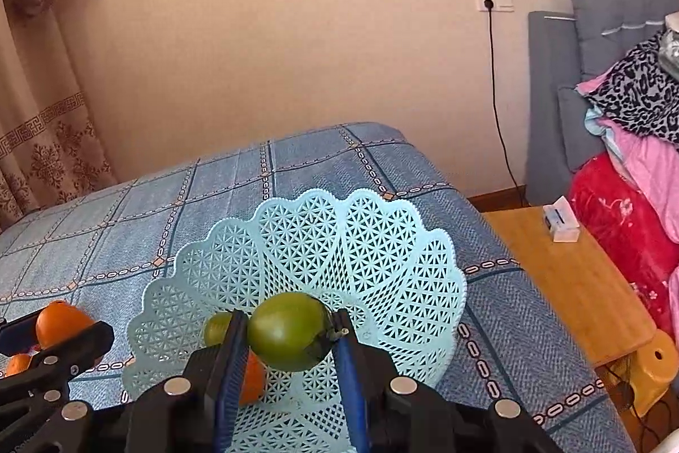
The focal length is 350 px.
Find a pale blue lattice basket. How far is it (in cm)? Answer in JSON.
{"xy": [364, 254], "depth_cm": 26.0}
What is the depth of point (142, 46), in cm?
99.0
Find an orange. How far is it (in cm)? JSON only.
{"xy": [59, 321], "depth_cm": 15.4}
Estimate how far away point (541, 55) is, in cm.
96.6
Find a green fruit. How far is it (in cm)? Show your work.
Position in the image: (288, 328)
Edge pixels: (247, 332), (328, 332)
Apparent size = 328 - 247 = 81 px
Real size ~ 2.7 cm
Depth = focal length * real size / apparent size = 350 * 2.7 / 81 = 11.7 cm
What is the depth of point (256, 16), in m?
0.97
